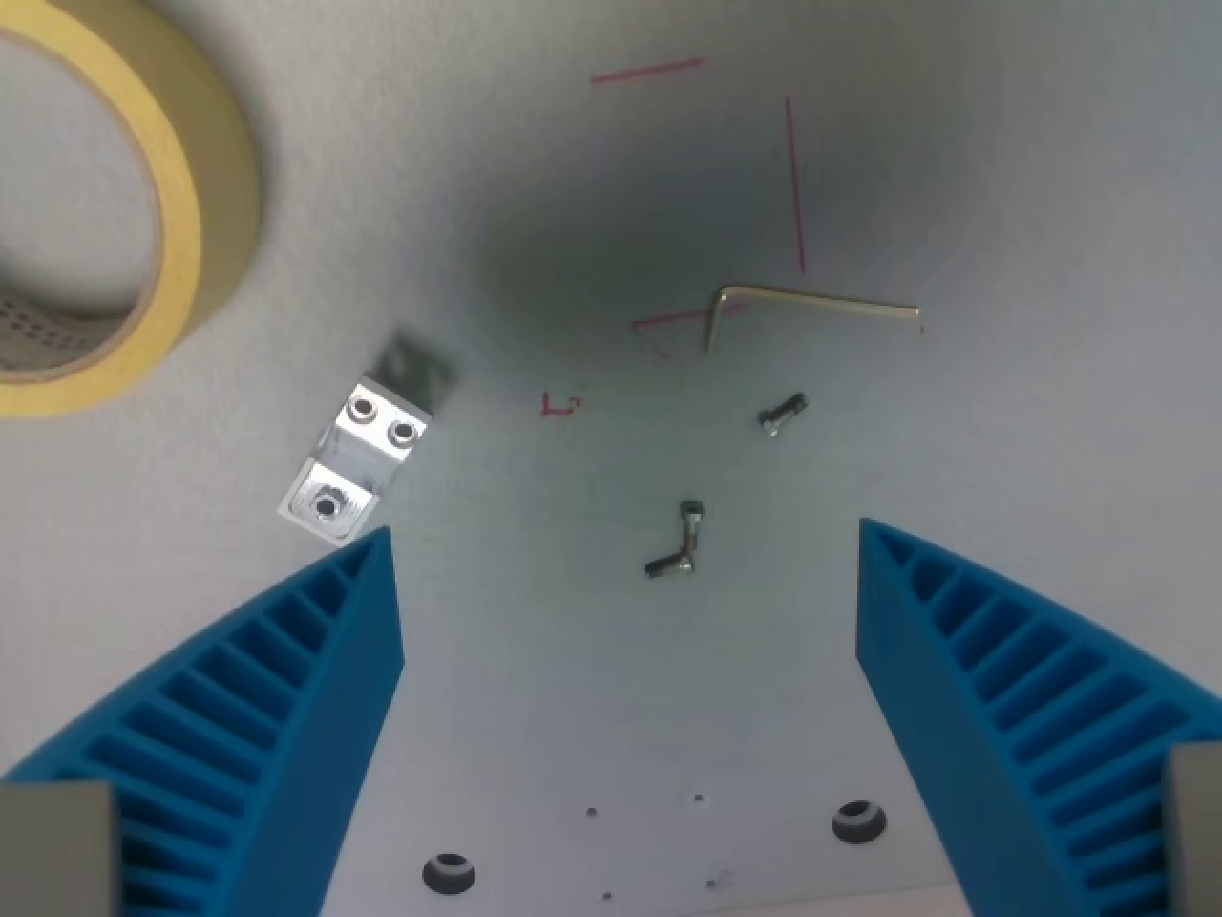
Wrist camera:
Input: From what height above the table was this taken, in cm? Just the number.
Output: 31.4
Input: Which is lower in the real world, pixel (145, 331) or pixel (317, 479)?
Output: pixel (317, 479)
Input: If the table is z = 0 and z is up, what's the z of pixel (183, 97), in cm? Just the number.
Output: 3.4
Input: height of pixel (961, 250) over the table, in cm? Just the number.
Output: 0.0
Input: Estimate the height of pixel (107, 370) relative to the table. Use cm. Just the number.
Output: 5.0
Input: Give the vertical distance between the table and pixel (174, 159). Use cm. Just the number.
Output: 4.9
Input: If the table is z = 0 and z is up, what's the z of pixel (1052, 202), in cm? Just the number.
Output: 0.0
